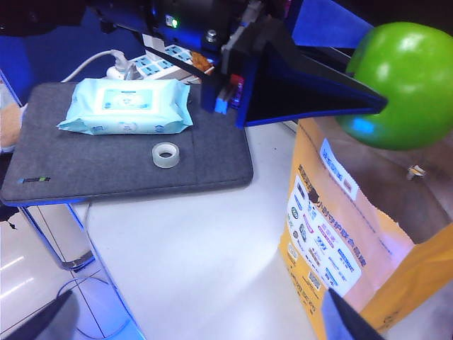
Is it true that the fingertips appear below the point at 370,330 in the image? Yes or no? no
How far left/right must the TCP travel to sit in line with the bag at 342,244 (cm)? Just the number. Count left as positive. -10.2
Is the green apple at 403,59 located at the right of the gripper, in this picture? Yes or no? yes
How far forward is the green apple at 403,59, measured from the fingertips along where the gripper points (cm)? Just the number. 13.1
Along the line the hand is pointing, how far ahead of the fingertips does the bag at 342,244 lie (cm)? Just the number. 14.3
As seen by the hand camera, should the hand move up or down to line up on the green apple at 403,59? up
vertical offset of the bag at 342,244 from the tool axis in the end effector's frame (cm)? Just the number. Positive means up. -11.9
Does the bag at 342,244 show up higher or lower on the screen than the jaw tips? higher
